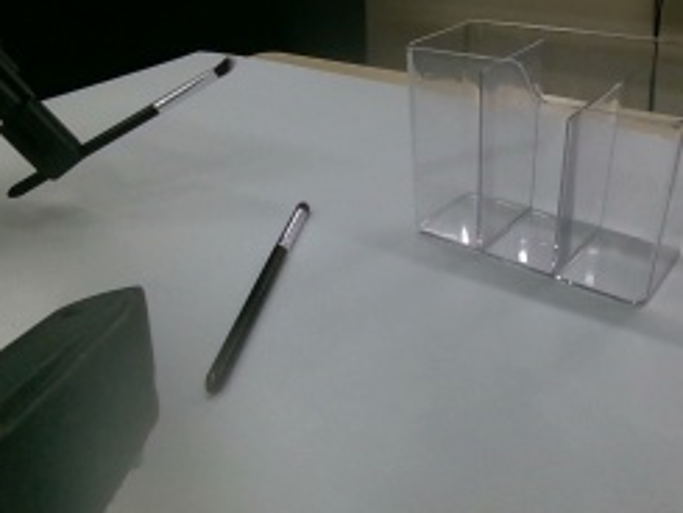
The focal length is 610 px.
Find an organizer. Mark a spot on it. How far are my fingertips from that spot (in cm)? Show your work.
Where the fingertips would meet: at (439, 301), depth: about 11.2 cm
Organizer: at (564, 118), depth: about 24.8 cm
Ahead = object depth - fingertip depth = 24.8 - 11.2 = 13.6 cm
Right of the fingertips: about 6.2 cm
Down from the fingertips: about -6.7 cm
Distance = sqrt(ahead^2 + right^2 + down^2) = sqrt(13.6^2 + 6.2^2 + (-6.7)^2) = 16.4 cm
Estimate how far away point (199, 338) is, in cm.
26.9
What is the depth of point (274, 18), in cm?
119.5
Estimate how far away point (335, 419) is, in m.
0.225
